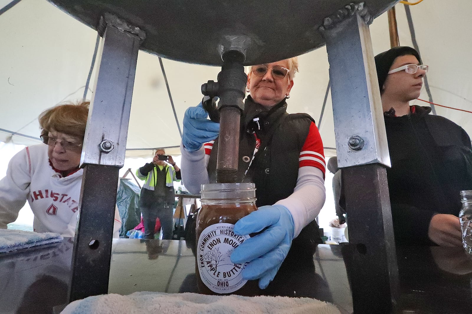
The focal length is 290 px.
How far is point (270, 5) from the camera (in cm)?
41.4
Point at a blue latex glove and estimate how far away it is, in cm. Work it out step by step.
Pixel: (264, 242)
Opposite edges: (252, 279), (277, 204)
Apparent size = sqrt((277 - 252)**2 + (279 - 204)**2) = 79 px
Physical size ~ 13.3 cm
Depth = focal length * physical size / apparent size = 290 * 13.3 / 79 = 48.8 cm
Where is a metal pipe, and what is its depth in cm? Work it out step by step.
Pixel: (230, 115)
Opposite edges: (225, 182), (234, 50)
Apparent size = sqrt((234 - 225)**2 + (182 - 50)**2) = 132 px
Physical size ~ 22.0 cm
Depth = focal length * physical size / apparent size = 290 * 22.0 / 132 = 48.3 cm
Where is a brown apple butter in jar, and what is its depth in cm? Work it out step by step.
Pixel: (223, 238)
Opposite edges: (219, 294), (225, 184)
Apparent size = sqrt((225 - 219)**2 + (294 - 184)**2) = 110 px
Physical size ~ 16.8 cm
Depth = focal length * physical size / apparent size = 290 * 16.8 / 110 = 44.3 cm
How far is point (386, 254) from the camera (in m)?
0.345
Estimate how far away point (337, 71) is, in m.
0.415
